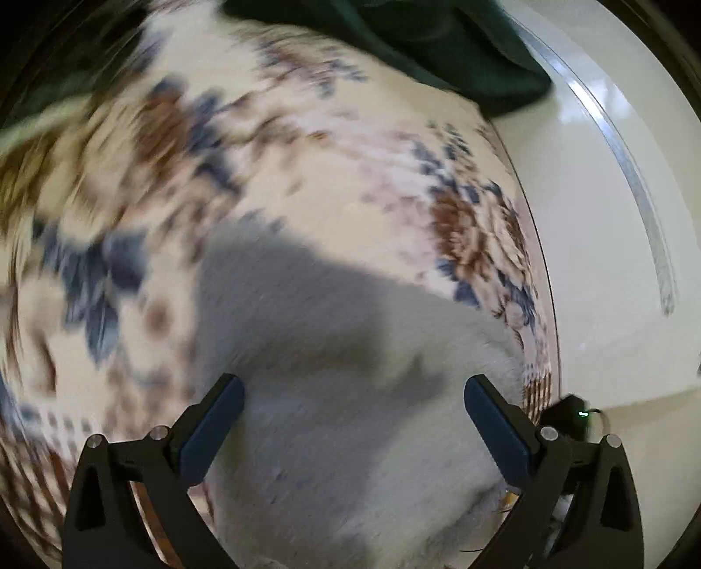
Query: How far away does the point at (283, 130) sit from the point where this was shot? Roughly is fine.
Result: ~0.26 m
Query: Which sits further from the lens, the point at (273, 272) or the point at (571, 207)?
Result: the point at (571, 207)
Query: How much distance separates the camera from the point at (460, 202)? Roughly is fine.
Result: ~0.38 m
Query: The point at (335, 70) is how far from the camera? Roughly is fine.
Result: ~0.32 m
Query: what is distance of the point at (334, 266) to the camera
Roughly is fine.
Result: ~0.25 m
Query: Estimate the real-world distance between the point at (460, 202) and the point at (571, 207). Roughly is fine.
Result: ~0.42 m
Query: Work out how far the point at (273, 272) is from the point at (321, 200). Roughly is fine.
Result: ~0.09 m
